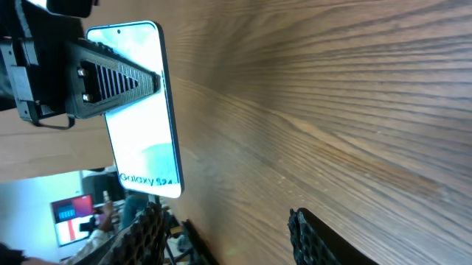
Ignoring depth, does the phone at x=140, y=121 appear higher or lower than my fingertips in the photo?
Higher.

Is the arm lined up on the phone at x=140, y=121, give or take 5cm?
No.

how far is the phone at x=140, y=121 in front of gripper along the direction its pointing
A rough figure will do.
Around 13cm.

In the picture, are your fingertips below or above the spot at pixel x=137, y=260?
Above.

